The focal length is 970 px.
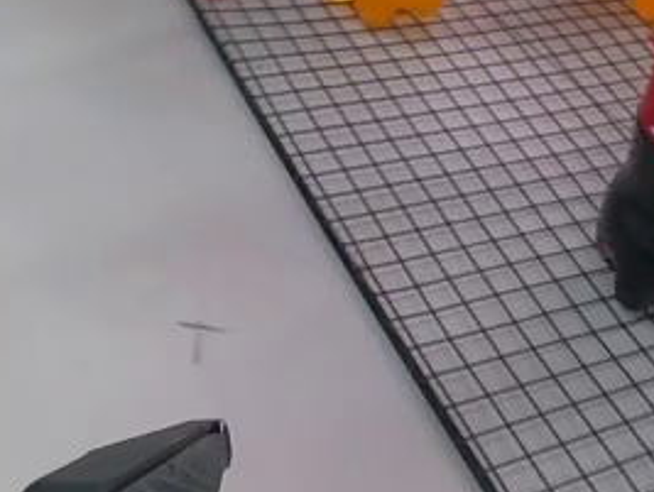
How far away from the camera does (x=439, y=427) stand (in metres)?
0.282

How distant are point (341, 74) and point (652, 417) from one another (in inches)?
7.79

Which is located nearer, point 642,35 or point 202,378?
point 202,378

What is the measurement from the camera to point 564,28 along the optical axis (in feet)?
1.502

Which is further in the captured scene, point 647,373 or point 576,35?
point 576,35

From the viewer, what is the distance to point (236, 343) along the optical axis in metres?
0.300

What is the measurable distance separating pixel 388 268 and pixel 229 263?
53mm

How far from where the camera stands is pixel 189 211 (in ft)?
1.121

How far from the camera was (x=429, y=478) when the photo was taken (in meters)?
0.269

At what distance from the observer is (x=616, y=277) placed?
1.057ft

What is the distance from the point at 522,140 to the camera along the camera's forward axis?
15.36 inches

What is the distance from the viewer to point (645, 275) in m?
0.309

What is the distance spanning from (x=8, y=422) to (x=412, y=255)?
14.0 cm

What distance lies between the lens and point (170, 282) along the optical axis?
1.037 ft

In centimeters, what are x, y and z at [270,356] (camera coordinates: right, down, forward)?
(-1.6, 3.4, 29.7)

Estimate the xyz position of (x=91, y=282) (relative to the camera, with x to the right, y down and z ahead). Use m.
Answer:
(-0.071, 0.012, 0.313)

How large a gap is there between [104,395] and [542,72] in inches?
9.71

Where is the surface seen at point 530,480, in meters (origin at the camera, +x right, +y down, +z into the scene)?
(0.059, 0.068, 0.270)

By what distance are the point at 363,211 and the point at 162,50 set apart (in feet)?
0.387

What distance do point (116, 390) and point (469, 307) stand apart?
115mm
